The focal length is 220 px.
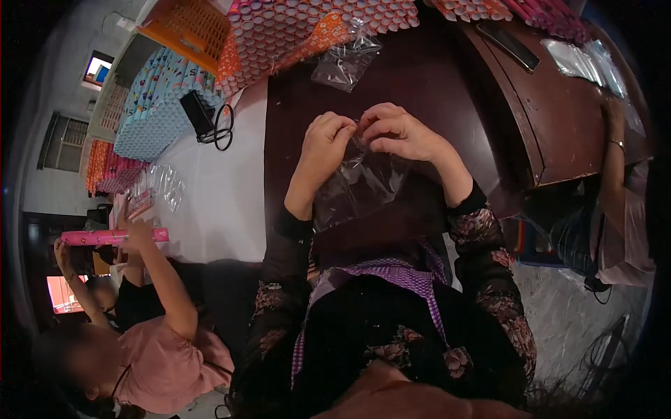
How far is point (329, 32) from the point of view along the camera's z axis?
400 millimetres

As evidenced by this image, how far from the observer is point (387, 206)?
517 mm

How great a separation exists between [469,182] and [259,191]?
465 millimetres

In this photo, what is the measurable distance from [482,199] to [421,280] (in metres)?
0.16

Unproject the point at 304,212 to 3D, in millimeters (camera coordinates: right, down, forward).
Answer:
(-47, 4, 323)

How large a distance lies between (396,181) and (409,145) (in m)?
0.12

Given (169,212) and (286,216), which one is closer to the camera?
(286,216)

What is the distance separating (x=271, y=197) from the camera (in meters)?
0.52

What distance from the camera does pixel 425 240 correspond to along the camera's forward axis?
1.803 ft

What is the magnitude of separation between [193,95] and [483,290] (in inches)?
35.48

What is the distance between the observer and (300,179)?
0.977 ft

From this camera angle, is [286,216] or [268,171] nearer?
[286,216]

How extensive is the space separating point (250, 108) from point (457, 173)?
1.909ft

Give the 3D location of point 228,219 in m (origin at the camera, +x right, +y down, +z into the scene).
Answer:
(-0.300, 0.027, 0.549)

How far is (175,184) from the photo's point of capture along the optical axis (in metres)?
0.67

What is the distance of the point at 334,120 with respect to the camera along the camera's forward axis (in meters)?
0.29

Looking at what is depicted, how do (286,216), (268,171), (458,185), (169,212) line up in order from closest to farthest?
(458,185), (286,216), (268,171), (169,212)

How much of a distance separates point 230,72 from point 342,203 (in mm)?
527

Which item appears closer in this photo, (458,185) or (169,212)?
(458,185)

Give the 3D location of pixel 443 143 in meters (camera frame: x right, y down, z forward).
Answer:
(0.156, -0.096, 0.271)

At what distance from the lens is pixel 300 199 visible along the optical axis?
1.007 feet

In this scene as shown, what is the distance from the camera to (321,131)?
0.28m

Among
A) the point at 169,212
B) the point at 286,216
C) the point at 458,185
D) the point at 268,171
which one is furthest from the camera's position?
the point at 169,212
